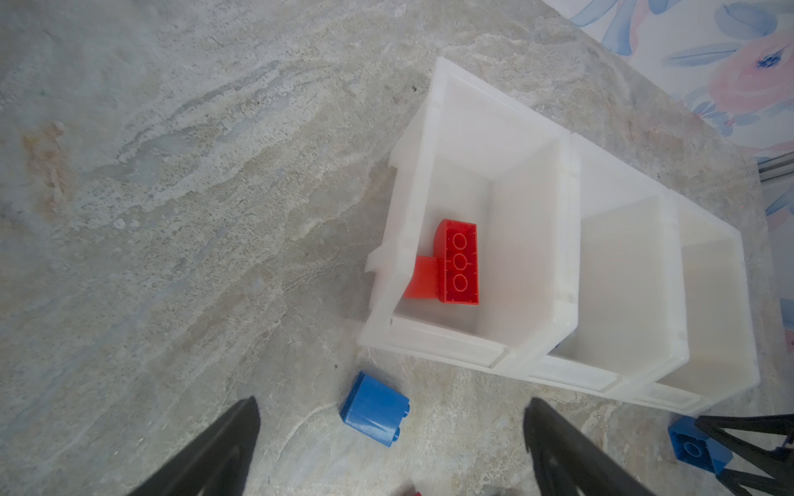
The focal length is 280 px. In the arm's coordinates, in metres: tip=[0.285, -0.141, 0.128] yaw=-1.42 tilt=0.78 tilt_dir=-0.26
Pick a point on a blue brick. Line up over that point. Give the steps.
Blue brick: at (373, 406)
Where the gripper would land: (334, 363)
Gap right in the image ≈ 0.025 m
Gap up in the image ≈ -0.025 m
Image right, in the arm's axes = (cos(yaw), sin(yaw)) = (cos(-1.42), sin(-1.42)) = (0.150, -0.989)
Image up, in the arm's axes = (-sin(yaw), cos(yaw)) = (0.989, 0.150)
Move = gap right × image right + gap up × image up = 0.025 × (0.150, -0.989) + (-0.025) × (0.989, 0.150) = (-0.021, -0.028) m
Target = tip + move = (0.285, -0.141) + (-0.021, -0.028) = (0.264, -0.169) m
Distance to move = √((-0.021)² + (-0.028)²) = 0.035 m
Already lined up (within 0.02 m)? 0.035 ≥ 0.02, so no
